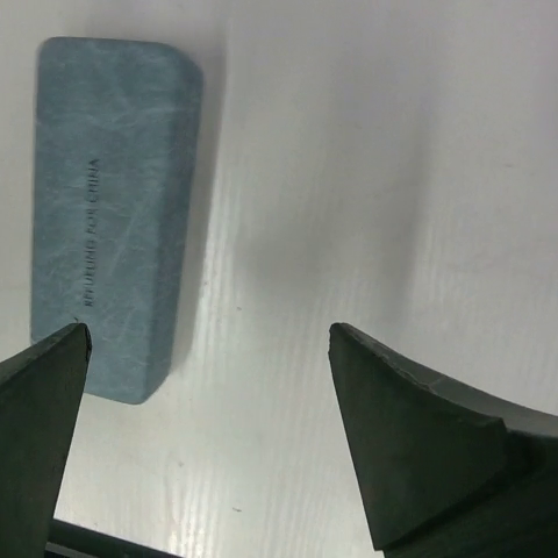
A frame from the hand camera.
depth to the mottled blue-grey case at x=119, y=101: 18.3 cm
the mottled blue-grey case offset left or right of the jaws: 3.6 cm to the left
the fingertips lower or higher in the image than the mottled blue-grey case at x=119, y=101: lower
